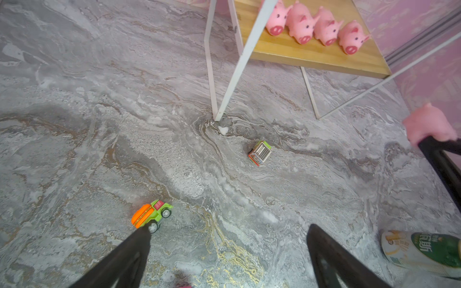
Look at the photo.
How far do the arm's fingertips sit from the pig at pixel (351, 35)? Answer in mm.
309
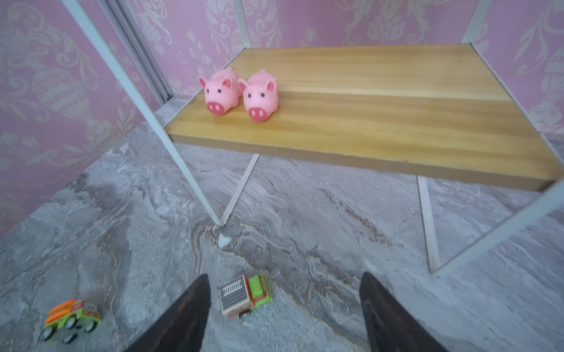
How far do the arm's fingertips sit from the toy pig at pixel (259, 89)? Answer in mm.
135
